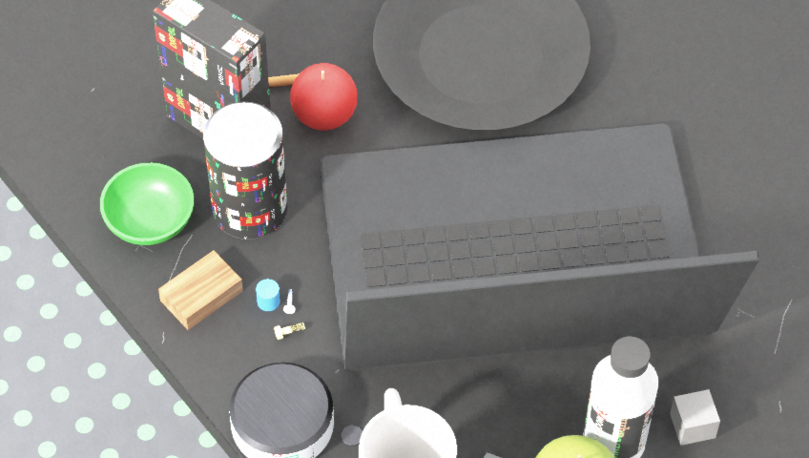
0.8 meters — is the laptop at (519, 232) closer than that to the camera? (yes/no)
no
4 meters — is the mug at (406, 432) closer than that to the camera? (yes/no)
yes
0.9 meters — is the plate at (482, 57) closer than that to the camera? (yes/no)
no
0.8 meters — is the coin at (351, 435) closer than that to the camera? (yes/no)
no
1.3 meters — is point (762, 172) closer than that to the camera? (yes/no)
no
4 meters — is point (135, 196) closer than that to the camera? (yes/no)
yes
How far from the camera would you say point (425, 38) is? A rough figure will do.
2.1 meters
